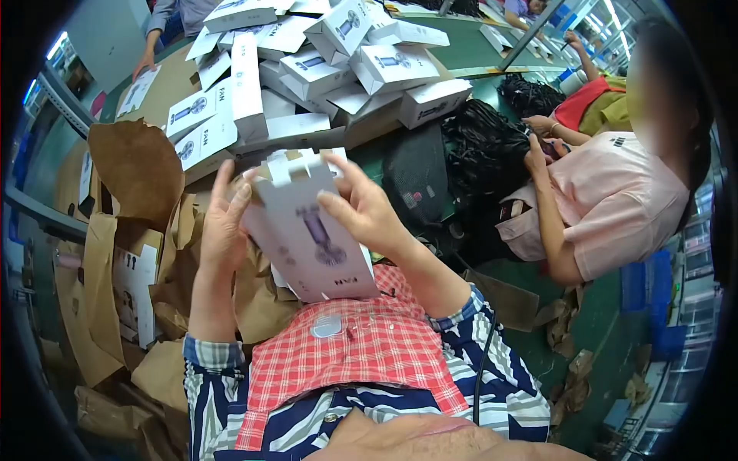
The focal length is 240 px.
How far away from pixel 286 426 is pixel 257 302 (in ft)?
1.050

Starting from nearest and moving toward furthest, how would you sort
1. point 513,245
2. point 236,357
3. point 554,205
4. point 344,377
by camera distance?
1. point 344,377
2. point 236,357
3. point 554,205
4. point 513,245

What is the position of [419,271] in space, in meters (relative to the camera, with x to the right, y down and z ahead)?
(0.059, 0.050, 0.272)

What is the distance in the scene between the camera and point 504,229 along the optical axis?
57.3cm

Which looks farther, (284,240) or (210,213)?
(284,240)

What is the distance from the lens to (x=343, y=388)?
198mm

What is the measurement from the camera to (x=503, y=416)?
129mm

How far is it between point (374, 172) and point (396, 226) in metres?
0.373

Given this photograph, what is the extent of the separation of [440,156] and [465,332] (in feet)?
1.359

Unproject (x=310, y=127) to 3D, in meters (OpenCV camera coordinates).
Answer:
(-0.118, -0.206, 0.438)

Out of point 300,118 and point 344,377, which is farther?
point 300,118

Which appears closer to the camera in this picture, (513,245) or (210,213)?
(210,213)

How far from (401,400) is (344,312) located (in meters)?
0.184

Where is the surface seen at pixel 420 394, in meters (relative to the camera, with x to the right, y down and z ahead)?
(0.049, 0.157, 0.182)

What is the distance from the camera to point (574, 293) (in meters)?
1.500

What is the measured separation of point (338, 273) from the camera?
1.204 feet

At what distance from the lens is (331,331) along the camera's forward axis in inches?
11.52

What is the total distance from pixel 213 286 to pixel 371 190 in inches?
8.85

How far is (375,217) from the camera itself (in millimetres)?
241

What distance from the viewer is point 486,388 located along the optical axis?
167 millimetres

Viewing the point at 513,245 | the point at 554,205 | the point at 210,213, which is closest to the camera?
the point at 210,213

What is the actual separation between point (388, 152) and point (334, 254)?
36.3 centimetres

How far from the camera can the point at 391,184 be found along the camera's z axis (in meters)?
0.539
